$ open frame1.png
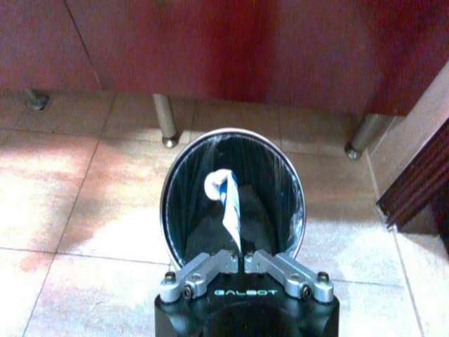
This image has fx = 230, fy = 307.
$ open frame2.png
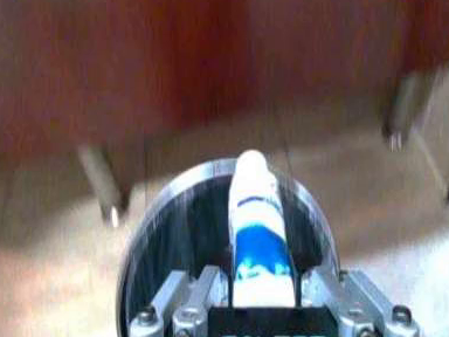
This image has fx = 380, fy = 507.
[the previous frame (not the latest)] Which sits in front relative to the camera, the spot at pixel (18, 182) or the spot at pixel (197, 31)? spot at pixel (197, 31)
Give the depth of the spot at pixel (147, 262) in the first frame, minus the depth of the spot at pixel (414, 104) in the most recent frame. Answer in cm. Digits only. -14.5
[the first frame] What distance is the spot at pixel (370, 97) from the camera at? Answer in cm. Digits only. 53.2
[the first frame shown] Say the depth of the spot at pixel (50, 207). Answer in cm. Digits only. 63.6
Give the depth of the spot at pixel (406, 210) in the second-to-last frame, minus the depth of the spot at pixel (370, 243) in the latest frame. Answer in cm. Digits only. -11.7
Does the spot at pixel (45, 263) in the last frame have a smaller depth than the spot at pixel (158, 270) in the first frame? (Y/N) N.
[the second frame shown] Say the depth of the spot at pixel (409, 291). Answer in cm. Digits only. 62.4
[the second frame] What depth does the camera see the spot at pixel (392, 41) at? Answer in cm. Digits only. 57.8
